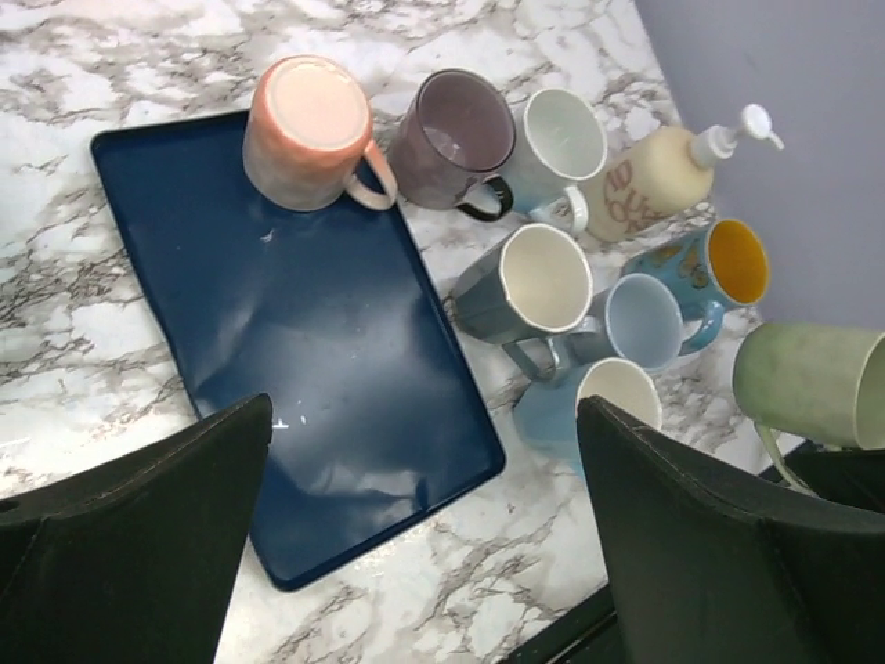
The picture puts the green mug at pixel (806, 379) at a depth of 14.9 inches.
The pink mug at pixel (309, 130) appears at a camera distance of 14.6 inches.
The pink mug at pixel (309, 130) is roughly 3.6 inches across.
